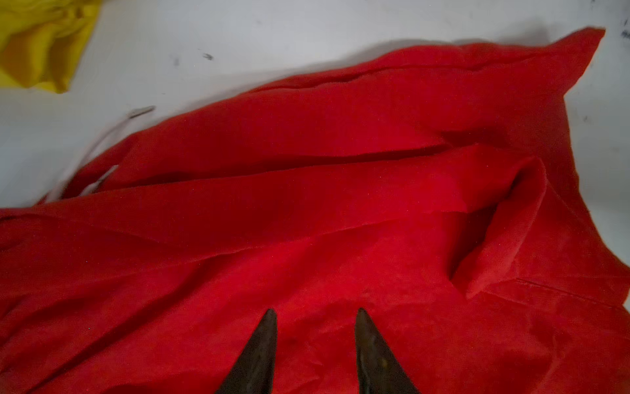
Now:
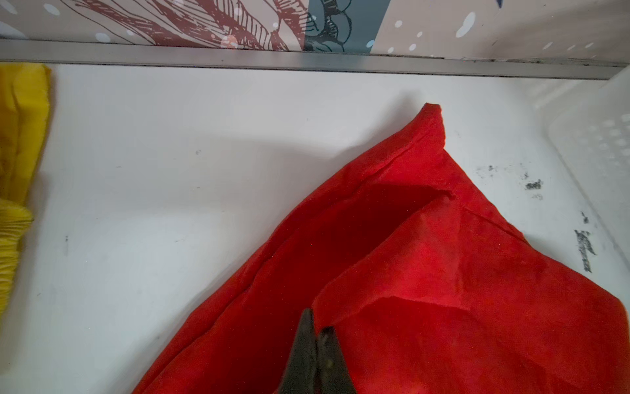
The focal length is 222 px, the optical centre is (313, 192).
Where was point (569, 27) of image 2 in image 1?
out of view
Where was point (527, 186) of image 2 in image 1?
[620, 33]
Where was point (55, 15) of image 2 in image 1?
out of view
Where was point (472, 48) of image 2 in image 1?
out of view
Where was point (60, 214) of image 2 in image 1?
out of view
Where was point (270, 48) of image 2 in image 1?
out of view
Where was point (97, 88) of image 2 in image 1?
out of view
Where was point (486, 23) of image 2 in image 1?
out of view
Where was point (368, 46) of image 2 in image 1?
out of view
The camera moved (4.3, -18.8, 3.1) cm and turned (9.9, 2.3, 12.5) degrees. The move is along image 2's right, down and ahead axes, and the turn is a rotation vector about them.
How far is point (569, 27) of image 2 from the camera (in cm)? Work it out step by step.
Match in image 1: out of view, so can't triangulate
Estimated depth ≈ 29.9 cm
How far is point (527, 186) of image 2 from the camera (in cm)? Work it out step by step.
Match in image 1: (620, 33)
Lens distortion: small, but non-square pixels can throw off triangulation
Estimated depth ≈ 26.8 cm
